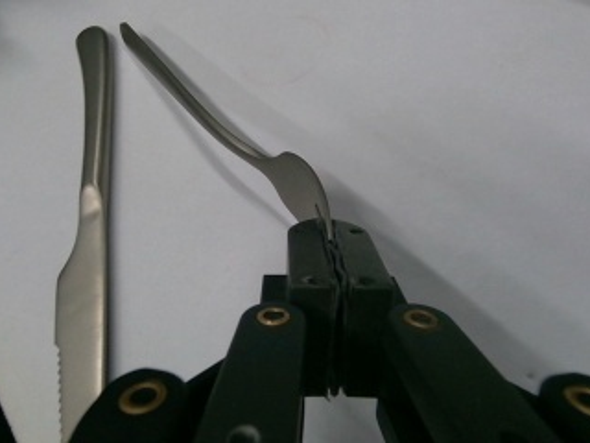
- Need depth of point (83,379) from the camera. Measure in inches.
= 4.9
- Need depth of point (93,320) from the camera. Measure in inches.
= 5.3
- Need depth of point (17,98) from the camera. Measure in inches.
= 8.1
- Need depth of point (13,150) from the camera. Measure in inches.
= 7.4
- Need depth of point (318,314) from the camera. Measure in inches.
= 3.0
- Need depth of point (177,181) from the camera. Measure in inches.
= 6.0
